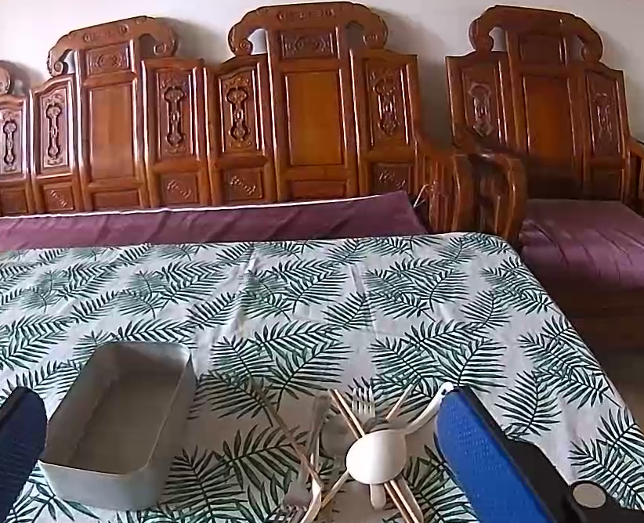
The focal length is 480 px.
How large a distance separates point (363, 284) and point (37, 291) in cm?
58.7

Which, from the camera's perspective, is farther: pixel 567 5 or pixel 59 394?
pixel 567 5

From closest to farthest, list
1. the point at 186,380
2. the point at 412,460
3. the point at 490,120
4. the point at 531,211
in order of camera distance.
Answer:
1. the point at 412,460
2. the point at 186,380
3. the point at 531,211
4. the point at 490,120

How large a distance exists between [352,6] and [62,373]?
138.1cm

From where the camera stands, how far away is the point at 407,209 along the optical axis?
1410 mm

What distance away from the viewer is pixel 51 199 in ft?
5.214

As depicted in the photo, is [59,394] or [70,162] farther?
[70,162]

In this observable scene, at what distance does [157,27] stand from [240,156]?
54.9 centimetres

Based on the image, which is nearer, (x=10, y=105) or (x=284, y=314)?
(x=284, y=314)

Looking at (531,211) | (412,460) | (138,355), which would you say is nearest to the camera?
(412,460)

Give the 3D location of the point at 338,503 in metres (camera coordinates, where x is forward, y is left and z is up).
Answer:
(0.399, -0.022, -0.218)

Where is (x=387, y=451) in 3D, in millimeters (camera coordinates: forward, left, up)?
(417, -64, -173)

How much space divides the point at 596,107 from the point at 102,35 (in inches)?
69.92

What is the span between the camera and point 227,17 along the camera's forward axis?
57.88 inches

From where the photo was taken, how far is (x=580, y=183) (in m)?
1.508

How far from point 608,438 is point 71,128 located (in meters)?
1.784

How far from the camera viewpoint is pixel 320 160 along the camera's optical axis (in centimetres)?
154.5

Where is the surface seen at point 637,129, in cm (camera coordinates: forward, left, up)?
(154.7, -125.8, 49.8)

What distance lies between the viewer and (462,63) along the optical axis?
4.824ft

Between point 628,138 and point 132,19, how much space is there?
1808 mm

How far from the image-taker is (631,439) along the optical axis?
43.2cm

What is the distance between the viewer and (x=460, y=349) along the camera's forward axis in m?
0.613

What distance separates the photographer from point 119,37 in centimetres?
145.8
